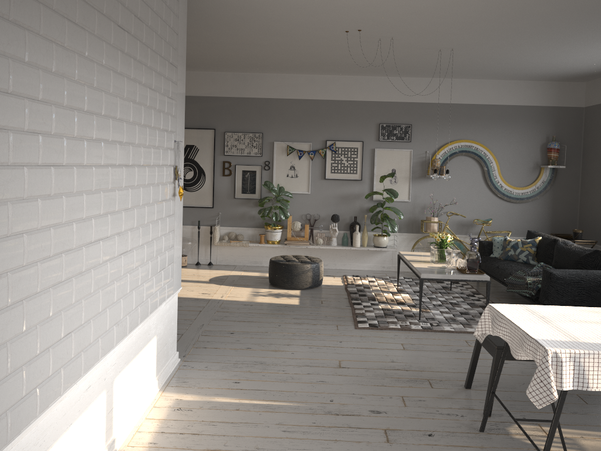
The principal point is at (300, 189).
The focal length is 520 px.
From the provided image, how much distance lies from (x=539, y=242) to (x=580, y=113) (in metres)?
2.45

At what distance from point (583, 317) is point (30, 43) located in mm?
3044

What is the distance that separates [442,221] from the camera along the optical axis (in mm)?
8063

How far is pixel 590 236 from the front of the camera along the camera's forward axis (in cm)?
765

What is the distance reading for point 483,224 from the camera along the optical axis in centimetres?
786

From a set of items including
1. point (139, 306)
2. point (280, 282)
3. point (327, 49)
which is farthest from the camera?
point (280, 282)

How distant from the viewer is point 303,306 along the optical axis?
5.87 meters

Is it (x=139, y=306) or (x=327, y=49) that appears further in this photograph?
(x=327, y=49)

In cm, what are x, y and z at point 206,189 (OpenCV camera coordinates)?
(-147, 0, 811)

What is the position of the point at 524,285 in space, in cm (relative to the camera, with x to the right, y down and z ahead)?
(246, 105, 570)

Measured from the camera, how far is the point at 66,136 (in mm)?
2151

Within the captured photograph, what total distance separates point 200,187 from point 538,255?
16.2ft

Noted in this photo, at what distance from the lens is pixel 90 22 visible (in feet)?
7.62

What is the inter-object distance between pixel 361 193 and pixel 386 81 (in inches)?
69.6

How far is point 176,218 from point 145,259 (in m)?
0.73

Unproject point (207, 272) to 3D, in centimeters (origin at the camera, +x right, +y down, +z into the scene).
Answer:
(-135, 120, 752)

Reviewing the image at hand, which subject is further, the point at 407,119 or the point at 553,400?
the point at 407,119

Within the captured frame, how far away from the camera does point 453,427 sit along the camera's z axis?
10.5 feet

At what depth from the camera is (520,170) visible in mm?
7996

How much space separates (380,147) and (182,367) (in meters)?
4.99

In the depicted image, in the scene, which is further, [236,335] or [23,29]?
[236,335]

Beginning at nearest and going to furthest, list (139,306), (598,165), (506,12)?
(139,306), (506,12), (598,165)

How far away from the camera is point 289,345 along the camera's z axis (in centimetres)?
458
